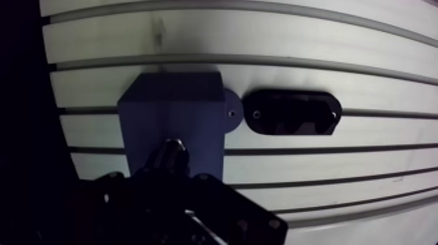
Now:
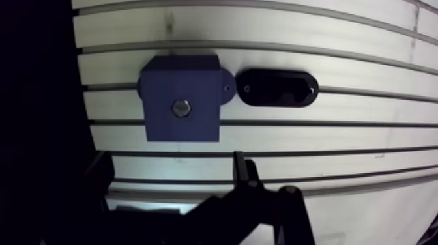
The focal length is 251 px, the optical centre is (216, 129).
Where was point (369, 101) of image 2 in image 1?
[393, 123]
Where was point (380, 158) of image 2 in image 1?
[399, 181]
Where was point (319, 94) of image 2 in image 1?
[341, 118]
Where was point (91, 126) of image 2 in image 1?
[72, 154]
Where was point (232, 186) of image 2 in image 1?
hidden
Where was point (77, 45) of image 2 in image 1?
[49, 61]
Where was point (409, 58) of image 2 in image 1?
out of view
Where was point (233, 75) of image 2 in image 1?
[239, 97]
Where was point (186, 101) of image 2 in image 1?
[180, 141]
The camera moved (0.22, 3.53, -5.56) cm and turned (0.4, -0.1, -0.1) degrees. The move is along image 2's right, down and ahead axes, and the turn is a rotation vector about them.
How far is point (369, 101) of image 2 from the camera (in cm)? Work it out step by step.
In image 1: (393, 123)
Lens distortion: too large to triangulate
Depth ≈ 31.5 cm
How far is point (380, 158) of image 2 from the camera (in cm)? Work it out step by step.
In image 1: (399, 181)
Lens distortion: too large to triangulate
Depth ≈ 36.5 cm
